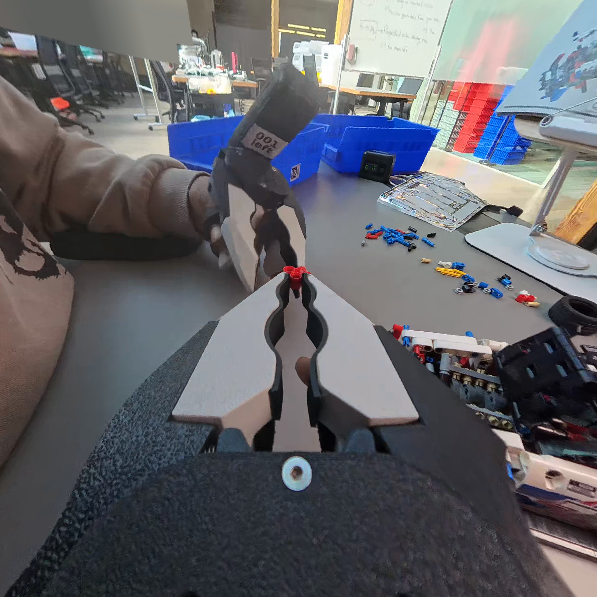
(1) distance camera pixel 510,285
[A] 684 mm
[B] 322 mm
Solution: [B] 322 mm
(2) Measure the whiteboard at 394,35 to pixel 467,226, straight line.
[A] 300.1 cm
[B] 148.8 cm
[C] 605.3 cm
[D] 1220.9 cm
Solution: [A] 300.1 cm
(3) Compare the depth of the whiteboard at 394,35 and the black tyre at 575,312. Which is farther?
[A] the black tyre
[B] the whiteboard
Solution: [B] the whiteboard
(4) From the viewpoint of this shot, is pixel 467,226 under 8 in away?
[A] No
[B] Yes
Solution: [A] No
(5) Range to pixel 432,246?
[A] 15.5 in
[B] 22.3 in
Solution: [A] 15.5 in
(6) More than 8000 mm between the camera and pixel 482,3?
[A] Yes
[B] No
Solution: [B] No
